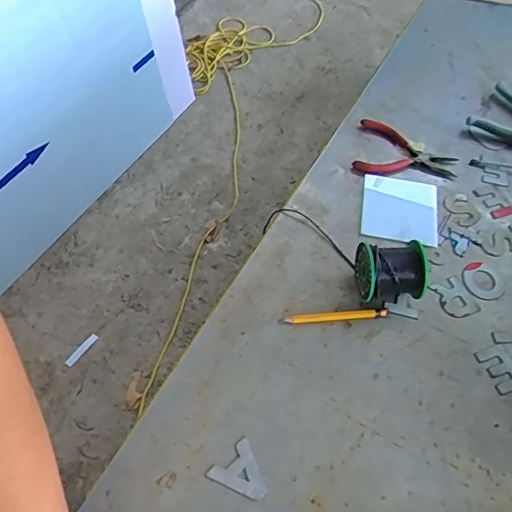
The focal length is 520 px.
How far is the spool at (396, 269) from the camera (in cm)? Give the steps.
Edge pixels: (354, 273), (428, 273)
True size across the line of sight ~ 9.1 cm
Size in the image = 428 - 354 = 74 px
Depth = focal length * true size / size in the image = 520 * 9.1 / 74 = 63.9 cm
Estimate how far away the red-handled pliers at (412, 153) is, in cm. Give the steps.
Edge pixels: (356, 160), (454, 178)
True size across the line of sight ~ 14.8 cm
Size in the image = sqrt((454 - 356)**2 + (178 - 160)**2) = 100 px
Depth = focal length * true size / size in the image = 520 * 14.8 / 100 = 77.0 cm
